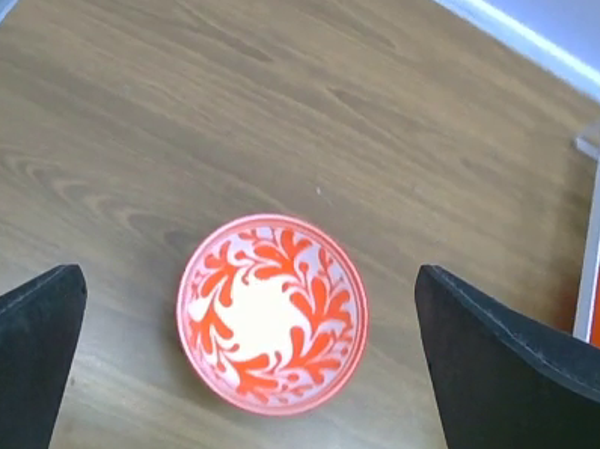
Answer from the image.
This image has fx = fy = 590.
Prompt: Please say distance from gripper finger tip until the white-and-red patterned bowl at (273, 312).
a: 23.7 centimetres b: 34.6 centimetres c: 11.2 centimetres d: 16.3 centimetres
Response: a

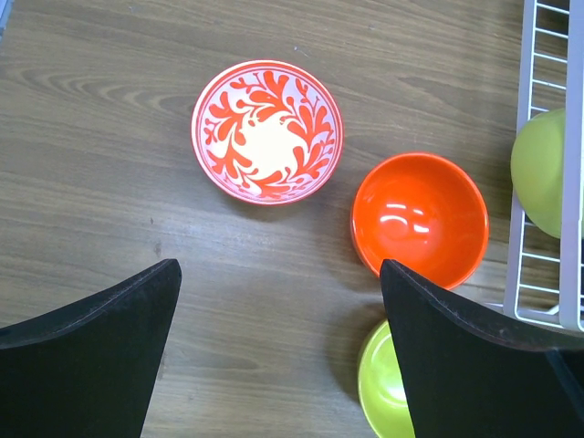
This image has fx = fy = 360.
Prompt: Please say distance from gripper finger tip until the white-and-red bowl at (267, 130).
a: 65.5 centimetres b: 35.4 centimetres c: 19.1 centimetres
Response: c

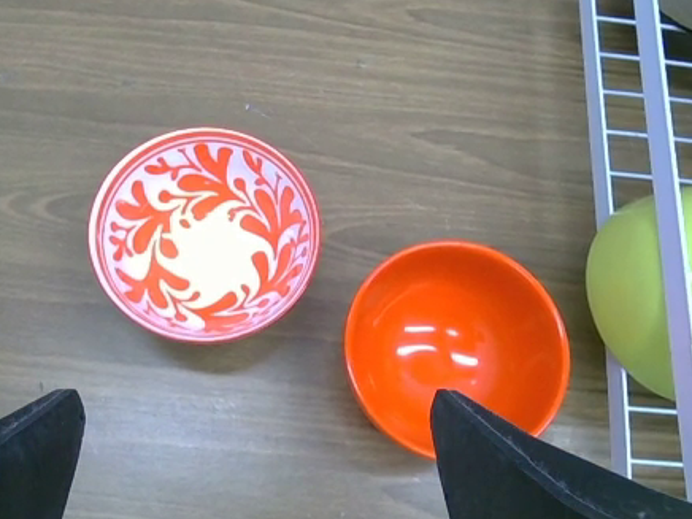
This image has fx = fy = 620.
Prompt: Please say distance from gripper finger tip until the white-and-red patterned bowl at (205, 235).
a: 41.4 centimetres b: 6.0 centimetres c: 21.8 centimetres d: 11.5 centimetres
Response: c

